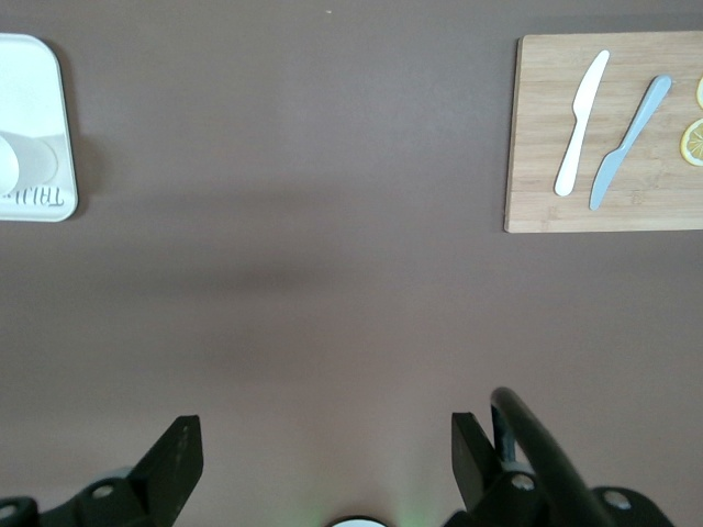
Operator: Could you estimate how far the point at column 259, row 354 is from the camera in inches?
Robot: 24.3
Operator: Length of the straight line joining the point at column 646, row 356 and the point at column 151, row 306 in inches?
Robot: 28.6
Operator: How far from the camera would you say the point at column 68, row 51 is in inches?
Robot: 20.0
